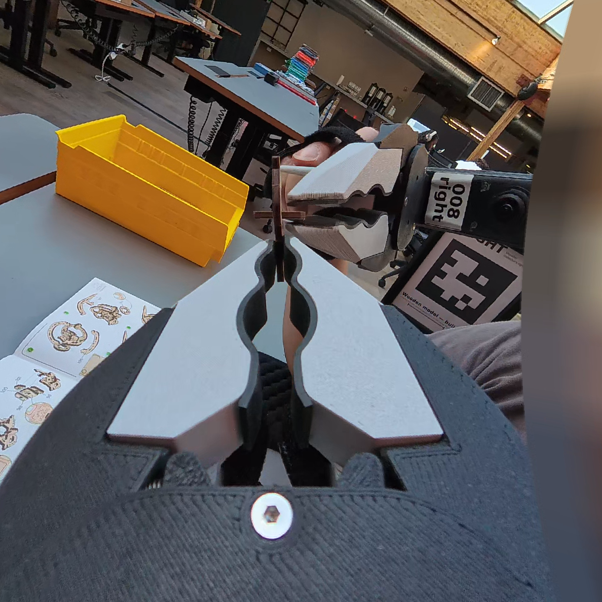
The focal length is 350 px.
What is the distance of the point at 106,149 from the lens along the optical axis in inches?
24.50

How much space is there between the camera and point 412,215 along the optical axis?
0.25 m

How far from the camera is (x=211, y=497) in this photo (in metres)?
0.05

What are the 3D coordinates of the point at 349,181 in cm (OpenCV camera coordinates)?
(2.2, -5.6, 15.8)

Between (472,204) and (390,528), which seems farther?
(472,204)

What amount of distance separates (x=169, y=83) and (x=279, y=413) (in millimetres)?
5328

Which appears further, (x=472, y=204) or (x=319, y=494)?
(x=472, y=204)

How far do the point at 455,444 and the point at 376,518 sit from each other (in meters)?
0.02

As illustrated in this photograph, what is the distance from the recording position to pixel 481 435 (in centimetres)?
6.9

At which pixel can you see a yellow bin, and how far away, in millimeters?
(145, 185), 504 millimeters

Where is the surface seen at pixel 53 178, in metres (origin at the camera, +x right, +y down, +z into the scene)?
(-0.420, -0.211, 0.553)

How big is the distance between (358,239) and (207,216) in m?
0.40

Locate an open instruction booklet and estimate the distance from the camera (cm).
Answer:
(1, 419), 28.3 cm

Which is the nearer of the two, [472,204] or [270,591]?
[270,591]

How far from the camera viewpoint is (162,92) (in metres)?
3.89

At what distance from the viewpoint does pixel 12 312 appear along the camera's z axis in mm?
363

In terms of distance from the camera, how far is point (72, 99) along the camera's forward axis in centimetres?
253.3

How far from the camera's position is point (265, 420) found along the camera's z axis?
16.79 inches

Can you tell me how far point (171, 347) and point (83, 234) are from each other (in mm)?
523
